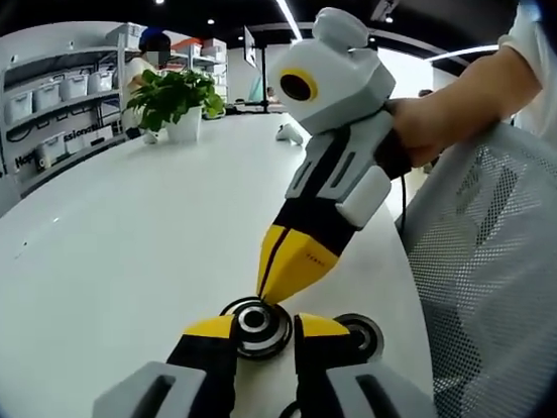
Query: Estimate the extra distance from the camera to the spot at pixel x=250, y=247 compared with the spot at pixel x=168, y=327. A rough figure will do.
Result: By about 8 cm.
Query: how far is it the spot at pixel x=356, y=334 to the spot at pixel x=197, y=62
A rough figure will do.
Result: Close to 453 cm.
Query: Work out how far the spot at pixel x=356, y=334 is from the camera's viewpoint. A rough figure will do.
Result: That's 11 cm.
